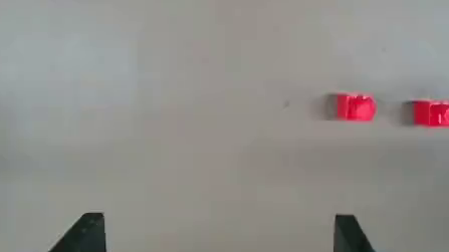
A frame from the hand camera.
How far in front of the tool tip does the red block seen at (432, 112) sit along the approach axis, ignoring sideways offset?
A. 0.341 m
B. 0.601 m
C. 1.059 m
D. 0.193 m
A
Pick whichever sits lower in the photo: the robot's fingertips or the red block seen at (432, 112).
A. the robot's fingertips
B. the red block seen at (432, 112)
A
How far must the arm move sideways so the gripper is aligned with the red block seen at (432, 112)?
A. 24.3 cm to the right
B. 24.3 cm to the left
A
